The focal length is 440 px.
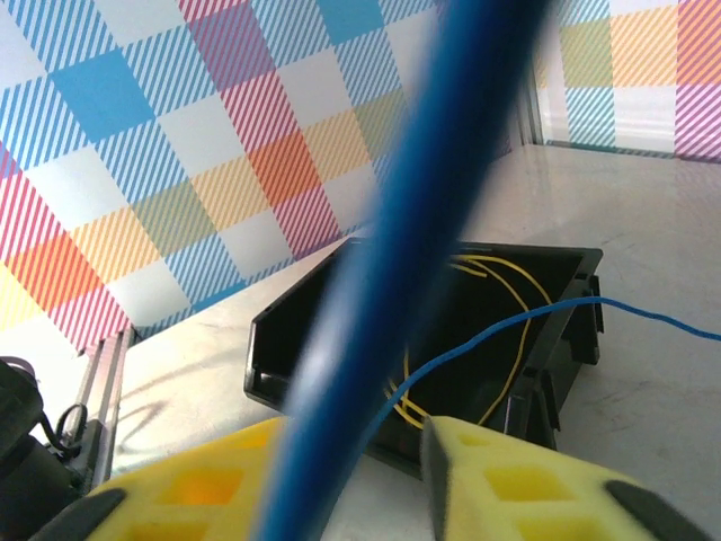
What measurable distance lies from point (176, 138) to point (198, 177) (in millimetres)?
59

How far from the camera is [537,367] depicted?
9.18 inches

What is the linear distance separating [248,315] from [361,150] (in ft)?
1.027

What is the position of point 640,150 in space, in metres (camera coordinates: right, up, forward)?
(0.395, 0.168, 0.607)

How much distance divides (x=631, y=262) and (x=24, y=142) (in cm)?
68.5

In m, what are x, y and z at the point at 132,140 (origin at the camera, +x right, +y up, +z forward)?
(-0.292, 0.172, 0.575)

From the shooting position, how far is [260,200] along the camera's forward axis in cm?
66.4

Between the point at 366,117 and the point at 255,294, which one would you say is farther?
the point at 366,117

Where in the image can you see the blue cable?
[372,283]

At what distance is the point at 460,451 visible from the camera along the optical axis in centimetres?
7.3

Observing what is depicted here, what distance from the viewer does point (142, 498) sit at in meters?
0.062

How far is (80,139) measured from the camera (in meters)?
0.553

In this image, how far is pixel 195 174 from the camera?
0.618 m

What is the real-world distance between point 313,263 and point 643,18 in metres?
0.511

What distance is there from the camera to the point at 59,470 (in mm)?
369

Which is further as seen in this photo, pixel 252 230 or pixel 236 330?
pixel 252 230

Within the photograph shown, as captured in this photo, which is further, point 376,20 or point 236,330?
point 376,20

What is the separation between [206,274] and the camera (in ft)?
2.211
